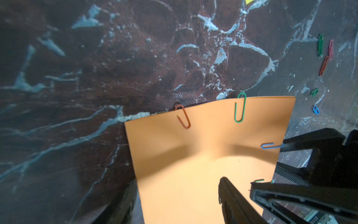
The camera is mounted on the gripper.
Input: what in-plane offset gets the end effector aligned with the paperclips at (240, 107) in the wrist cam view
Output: 6.1 cm right; 3.5 cm up.
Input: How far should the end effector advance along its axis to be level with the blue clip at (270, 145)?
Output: Around 4.8 cm.
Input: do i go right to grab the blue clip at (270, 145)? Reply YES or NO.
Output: YES.
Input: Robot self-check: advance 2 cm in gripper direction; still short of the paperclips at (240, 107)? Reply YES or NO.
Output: YES.
